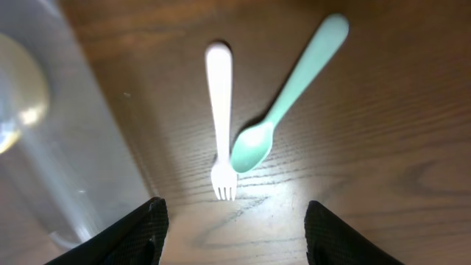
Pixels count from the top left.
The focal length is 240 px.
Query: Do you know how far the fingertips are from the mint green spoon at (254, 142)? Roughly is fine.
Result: About 14 centimetres.
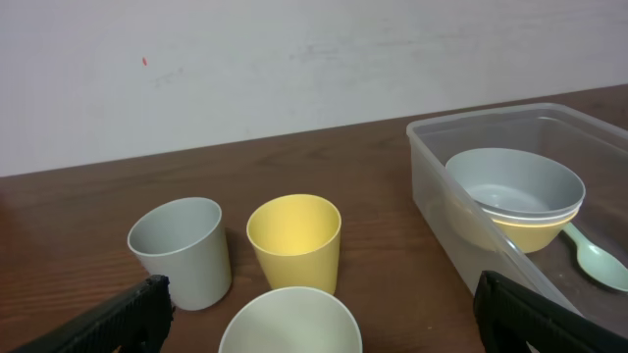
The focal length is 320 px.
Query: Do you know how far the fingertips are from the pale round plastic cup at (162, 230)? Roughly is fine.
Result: About 24 centimetres.
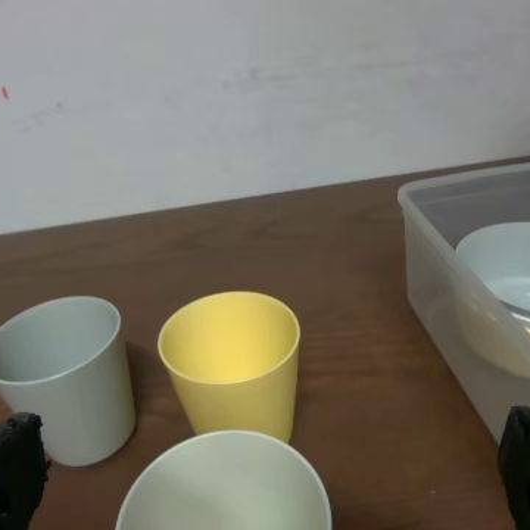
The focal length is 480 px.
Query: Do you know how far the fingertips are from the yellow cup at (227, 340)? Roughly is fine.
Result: About 21 centimetres.
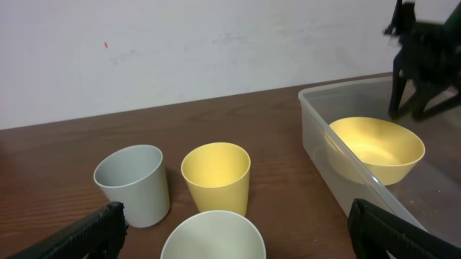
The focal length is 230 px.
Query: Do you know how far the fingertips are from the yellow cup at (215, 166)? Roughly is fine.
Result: About 21 centimetres.
